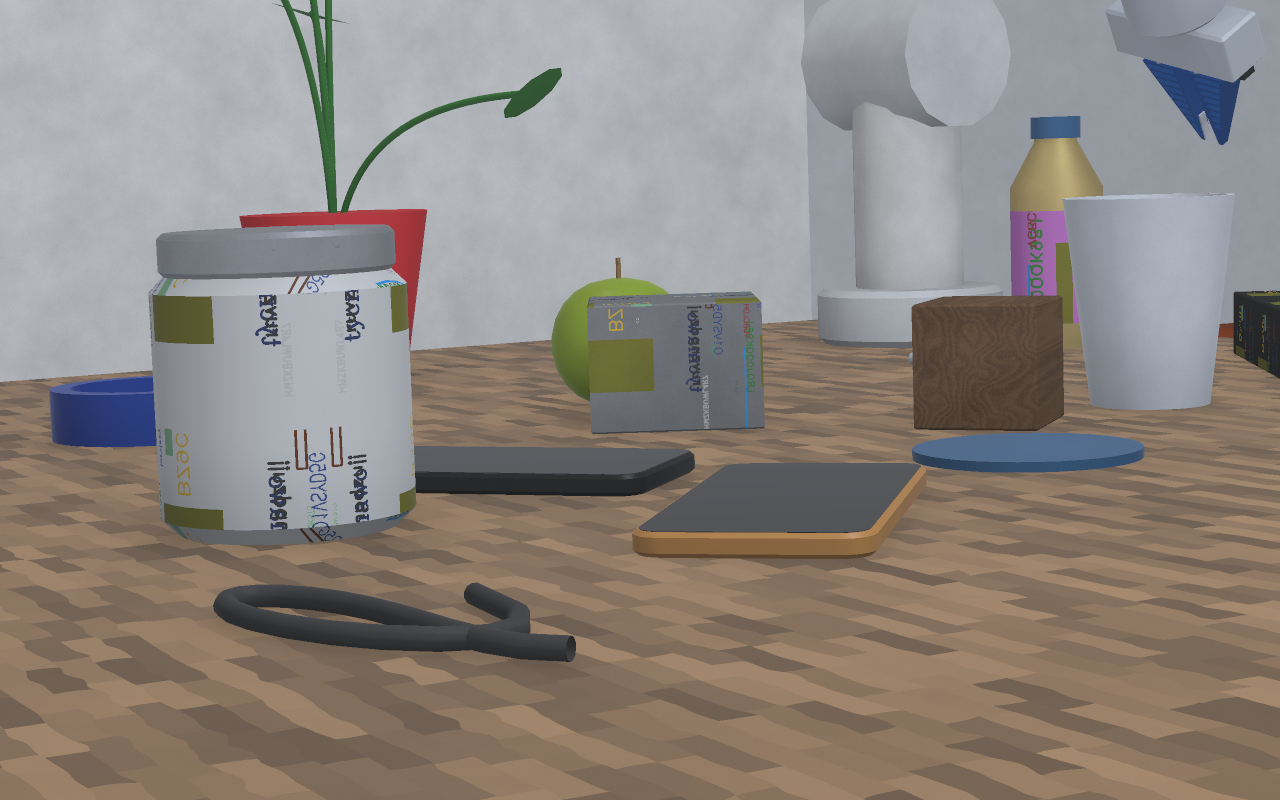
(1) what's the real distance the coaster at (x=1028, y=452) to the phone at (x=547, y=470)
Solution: That's roughly 0.190 m.
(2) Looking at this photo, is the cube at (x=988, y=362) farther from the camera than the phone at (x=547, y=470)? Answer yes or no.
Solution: Yes.
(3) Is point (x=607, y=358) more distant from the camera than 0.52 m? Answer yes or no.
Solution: Yes.
